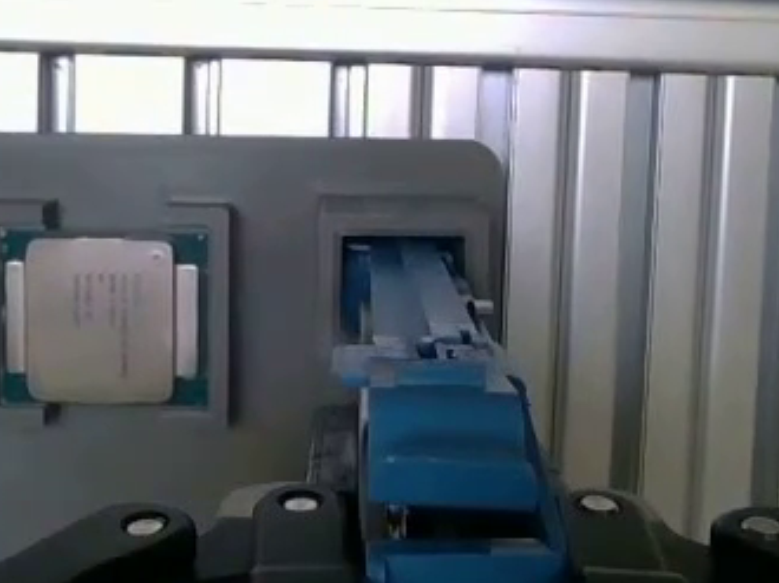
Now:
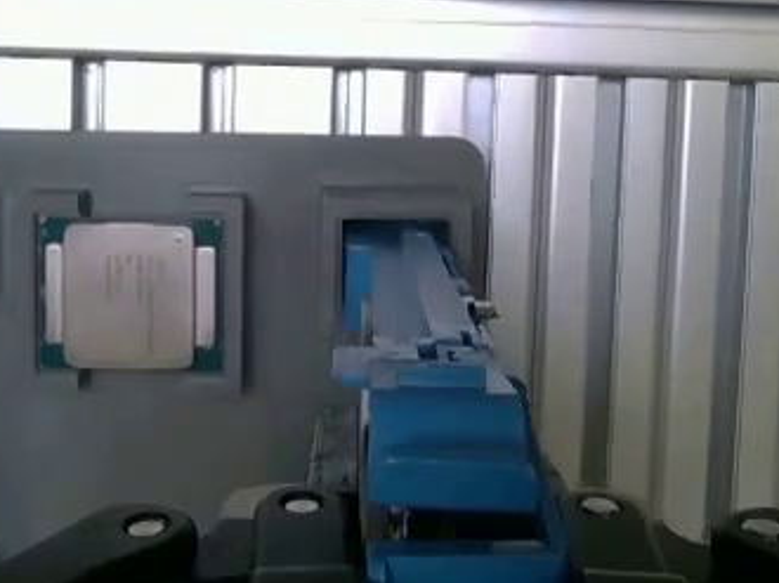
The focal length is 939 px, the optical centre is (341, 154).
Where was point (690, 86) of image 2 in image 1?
[731, 82]
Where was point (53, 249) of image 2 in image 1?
[14, 266]
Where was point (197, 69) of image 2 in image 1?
[178, 64]
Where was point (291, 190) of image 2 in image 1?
[283, 199]
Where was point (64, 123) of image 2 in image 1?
[30, 125]
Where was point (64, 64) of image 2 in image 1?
[30, 59]
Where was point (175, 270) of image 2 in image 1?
[153, 290]
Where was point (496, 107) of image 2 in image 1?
[514, 107]
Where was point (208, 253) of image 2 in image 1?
[190, 272]
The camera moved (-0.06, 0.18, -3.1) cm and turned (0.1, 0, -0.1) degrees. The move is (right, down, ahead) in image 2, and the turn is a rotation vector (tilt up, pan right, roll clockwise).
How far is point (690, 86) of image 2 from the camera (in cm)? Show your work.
Same point in image 1: (731, 82)
Lens distortion: small
Without the rotation = (731, 82) rotated by (-0.1, 0, 0.1) degrees = (731, 84)
Parallax in x = 731 - 690 = 41 px
Pixels from centre = 731 - 341 = 390 px
Depth = (focal length · move right - pixels from centre · move ahead) / parallax = (939 · (-0.06) - 390 · (-3.1)) / 41 = (-56.34 - (-1209)) / 41 = 1152.66 / 41 = 28.1 cm
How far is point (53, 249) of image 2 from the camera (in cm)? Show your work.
Same point in image 1: (14, 266)
Lens distortion: small
Without the rotation = (14, 266) rotated by (-0.1, 0, 0.1) degrees = (14, 267)
Parallax in x = 14 - 53 = -39 px
Pixels from centre = 14 - 341 = -327 px
Depth = (focal length · move right - pixels from centre · move ahead) / parallax = (939 · (-0.06) - (-327) · (-3.1)) / (-39) = (-56.34 - 1013.7) / (-39) = -1070.04 / (-39) = 27.4 cm
